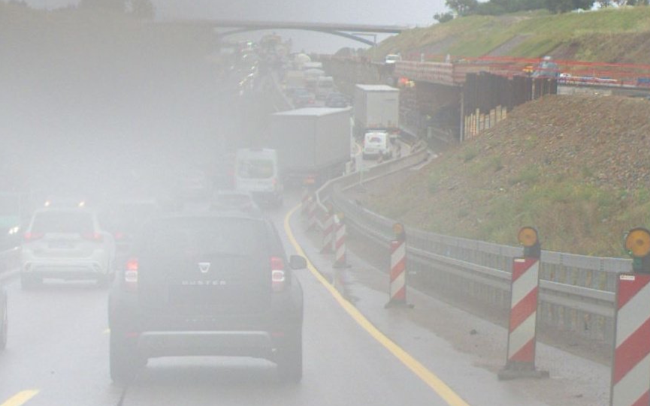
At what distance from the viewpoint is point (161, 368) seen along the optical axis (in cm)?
2295

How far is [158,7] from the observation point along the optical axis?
23015 mm

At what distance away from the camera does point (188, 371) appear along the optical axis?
23.0 m

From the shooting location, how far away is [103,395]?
74.6 feet

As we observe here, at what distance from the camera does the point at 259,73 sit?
23074 mm

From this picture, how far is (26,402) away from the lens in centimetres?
2102

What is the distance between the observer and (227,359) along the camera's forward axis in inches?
912

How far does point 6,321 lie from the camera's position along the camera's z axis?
26406 millimetres
